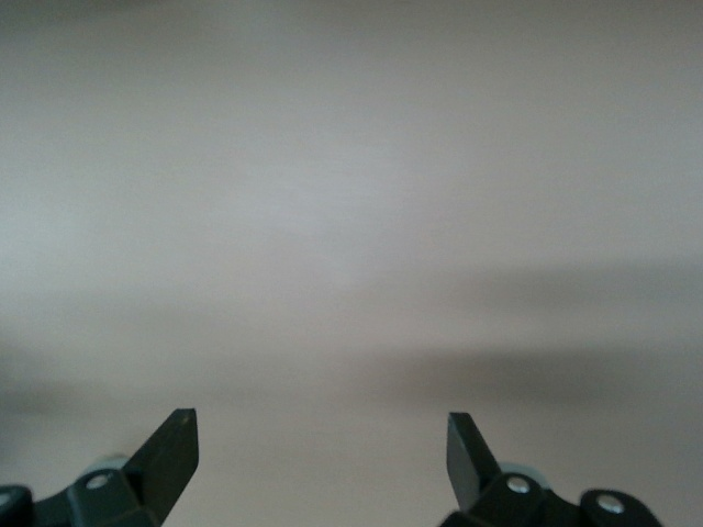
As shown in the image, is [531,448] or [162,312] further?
[162,312]

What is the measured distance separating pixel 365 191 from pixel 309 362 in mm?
150

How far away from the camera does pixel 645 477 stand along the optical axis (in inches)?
12.27

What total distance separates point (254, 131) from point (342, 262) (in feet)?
0.428

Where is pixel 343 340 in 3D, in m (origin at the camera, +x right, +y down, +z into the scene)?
(-0.009, 0.062, 0.350)

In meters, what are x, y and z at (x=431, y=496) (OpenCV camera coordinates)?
(0.063, 0.190, 0.346)

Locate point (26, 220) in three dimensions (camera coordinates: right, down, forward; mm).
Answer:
(-314, -43, 403)

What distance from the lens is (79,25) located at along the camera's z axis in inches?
14.61

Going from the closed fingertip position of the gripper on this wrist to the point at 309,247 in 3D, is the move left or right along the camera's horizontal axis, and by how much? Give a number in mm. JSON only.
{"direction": "left", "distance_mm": 26}

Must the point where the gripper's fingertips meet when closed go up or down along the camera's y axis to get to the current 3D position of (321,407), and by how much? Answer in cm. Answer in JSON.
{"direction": "down", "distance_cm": 6.1}

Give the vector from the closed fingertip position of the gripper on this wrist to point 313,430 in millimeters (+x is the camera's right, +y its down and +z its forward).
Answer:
(-24, 82, 199)

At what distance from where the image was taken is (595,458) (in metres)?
0.318

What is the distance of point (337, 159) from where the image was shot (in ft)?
1.105

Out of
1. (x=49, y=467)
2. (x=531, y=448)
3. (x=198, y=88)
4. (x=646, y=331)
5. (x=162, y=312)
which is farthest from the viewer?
(x=49, y=467)

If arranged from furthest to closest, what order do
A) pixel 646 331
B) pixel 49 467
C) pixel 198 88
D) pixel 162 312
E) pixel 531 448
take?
pixel 49 467 > pixel 162 312 > pixel 198 88 > pixel 531 448 > pixel 646 331

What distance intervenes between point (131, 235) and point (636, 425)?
44.0 cm

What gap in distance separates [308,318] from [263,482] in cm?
15.7

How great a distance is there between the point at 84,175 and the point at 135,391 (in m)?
0.205

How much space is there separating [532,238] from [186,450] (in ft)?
0.880

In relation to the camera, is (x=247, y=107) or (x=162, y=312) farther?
(x=162, y=312)

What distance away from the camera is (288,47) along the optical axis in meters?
0.337

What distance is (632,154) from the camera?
0.968 ft

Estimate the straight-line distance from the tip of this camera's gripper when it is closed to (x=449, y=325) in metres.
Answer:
0.189

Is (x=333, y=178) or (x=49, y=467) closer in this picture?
(x=333, y=178)

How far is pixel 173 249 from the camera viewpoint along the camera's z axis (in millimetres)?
374

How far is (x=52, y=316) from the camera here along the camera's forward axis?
40.8 cm

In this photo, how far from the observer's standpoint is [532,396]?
0.323 meters
